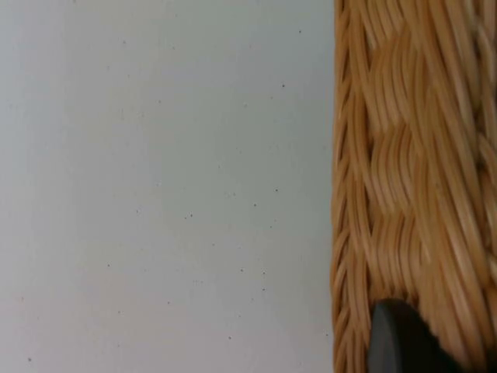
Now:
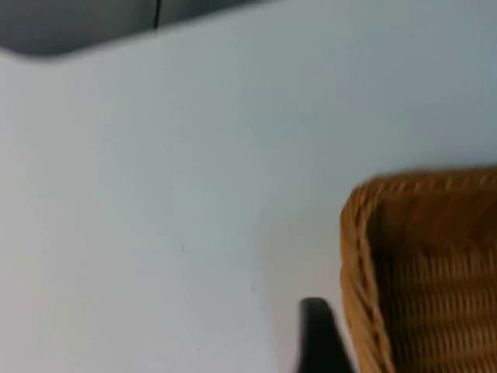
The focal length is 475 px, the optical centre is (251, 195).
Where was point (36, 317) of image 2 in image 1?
out of view
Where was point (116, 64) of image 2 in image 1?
out of view
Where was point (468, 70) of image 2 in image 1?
out of view
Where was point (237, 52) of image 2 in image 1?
out of view
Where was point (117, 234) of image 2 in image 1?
out of view
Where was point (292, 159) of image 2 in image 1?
out of view
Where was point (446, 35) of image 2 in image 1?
out of view
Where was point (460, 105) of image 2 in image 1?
out of view
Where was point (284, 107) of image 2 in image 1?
out of view
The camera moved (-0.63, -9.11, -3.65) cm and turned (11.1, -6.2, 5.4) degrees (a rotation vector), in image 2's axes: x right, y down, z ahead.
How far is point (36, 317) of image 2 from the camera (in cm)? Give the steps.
Same point in image 1: out of view, so can't triangulate
Estimated depth ≈ 25.4 cm
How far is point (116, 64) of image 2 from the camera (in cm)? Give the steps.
Same point in image 1: out of view, so can't triangulate
Estimated depth ≈ 29.6 cm
